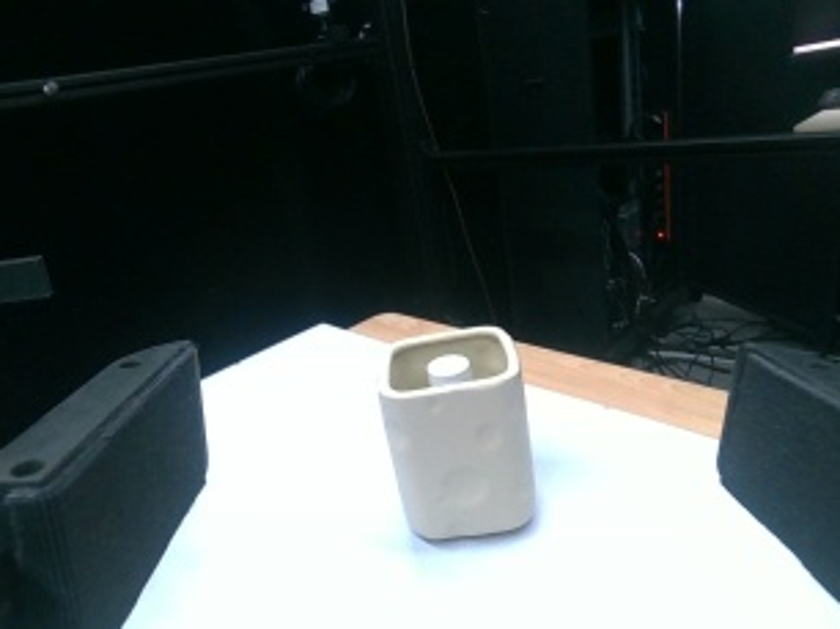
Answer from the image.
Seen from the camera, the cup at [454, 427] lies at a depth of 12.8 in.
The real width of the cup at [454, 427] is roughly 3.1 in.
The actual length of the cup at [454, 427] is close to 5.0 in.
